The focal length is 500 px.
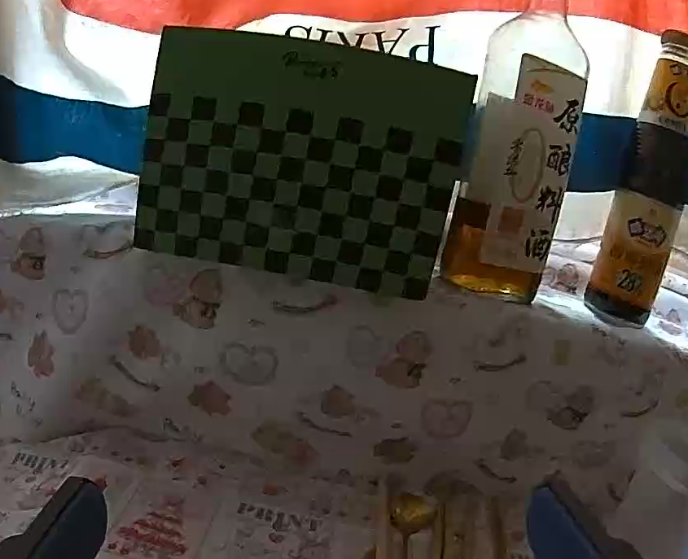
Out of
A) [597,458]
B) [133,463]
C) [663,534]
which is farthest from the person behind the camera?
[597,458]

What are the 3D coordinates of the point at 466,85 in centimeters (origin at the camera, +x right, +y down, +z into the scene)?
(6.6, -10.5, 25.1)

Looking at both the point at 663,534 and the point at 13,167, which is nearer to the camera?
the point at 663,534

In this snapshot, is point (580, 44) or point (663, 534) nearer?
point (663, 534)

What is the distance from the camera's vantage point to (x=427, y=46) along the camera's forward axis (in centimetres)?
34.4

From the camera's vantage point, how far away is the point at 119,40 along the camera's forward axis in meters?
0.308

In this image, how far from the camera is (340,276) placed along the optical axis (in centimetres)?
28.2

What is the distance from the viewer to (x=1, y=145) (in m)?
0.297

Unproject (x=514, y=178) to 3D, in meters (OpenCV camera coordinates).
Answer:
(0.108, -0.065, 0.299)

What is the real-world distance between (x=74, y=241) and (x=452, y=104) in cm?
24.9

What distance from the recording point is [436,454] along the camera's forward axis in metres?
0.329

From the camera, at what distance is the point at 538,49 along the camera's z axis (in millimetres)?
282

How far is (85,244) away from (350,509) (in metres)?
0.249

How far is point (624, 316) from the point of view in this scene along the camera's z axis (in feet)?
1.149

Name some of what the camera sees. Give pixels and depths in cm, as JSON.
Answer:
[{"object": "green checkerboard", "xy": [300, 160], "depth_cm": 26.3}, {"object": "cloth-covered ledge", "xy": [233, 355], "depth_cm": 30.6}, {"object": "dark sauce bottle", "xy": [650, 185], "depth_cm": 32.7}]

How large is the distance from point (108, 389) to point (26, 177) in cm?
17.2

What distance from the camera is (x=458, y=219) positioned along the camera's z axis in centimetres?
32.4

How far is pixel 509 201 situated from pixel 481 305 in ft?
0.226
